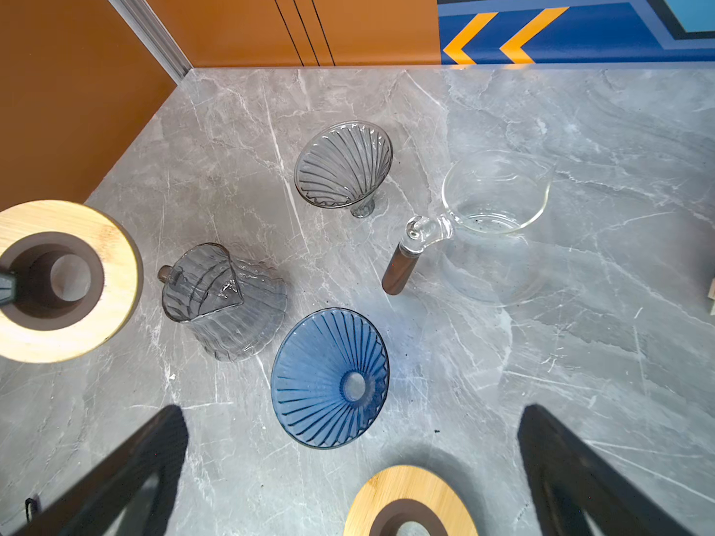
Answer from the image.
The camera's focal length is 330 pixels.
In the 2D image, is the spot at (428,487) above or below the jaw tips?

below

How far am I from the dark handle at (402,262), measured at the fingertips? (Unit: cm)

19.0

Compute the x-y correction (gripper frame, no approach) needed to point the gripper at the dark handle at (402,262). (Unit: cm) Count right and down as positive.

4.1, 5.7

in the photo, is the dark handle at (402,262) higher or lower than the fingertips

higher

